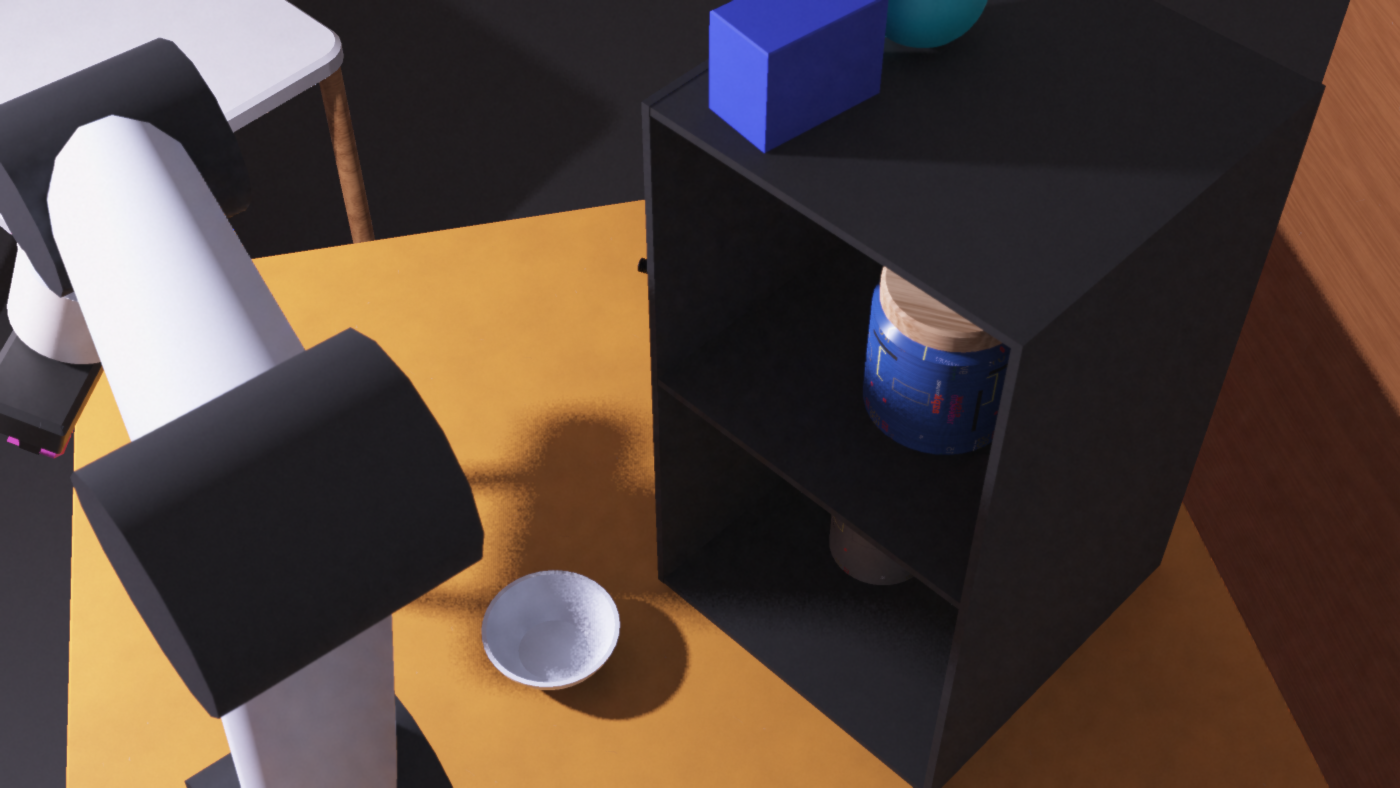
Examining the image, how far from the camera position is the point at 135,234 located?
75.5cm

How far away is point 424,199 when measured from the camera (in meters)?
2.478

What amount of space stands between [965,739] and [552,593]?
28.7 cm

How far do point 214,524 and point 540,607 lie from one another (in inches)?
22.49

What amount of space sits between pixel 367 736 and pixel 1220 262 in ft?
1.606

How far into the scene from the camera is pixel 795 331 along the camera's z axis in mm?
1024

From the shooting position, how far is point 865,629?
1126mm

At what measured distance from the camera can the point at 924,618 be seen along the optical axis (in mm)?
1131

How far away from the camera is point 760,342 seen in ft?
3.341

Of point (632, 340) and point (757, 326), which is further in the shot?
point (632, 340)

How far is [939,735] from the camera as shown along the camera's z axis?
992 millimetres

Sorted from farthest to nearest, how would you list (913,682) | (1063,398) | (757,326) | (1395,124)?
1. (1395,124)
2. (913,682)
3. (757,326)
4. (1063,398)

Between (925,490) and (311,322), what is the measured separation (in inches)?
22.63

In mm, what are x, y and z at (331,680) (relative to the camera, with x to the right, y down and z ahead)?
(-145, 113, 674)

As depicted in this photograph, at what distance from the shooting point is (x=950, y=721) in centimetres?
98.7

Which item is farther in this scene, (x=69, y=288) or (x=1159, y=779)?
(x=1159, y=779)

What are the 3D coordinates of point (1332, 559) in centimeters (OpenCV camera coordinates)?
(60.0, 15.7, 162.0)

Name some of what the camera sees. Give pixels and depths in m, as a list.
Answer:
- bowl (550, 629): 1.128 m
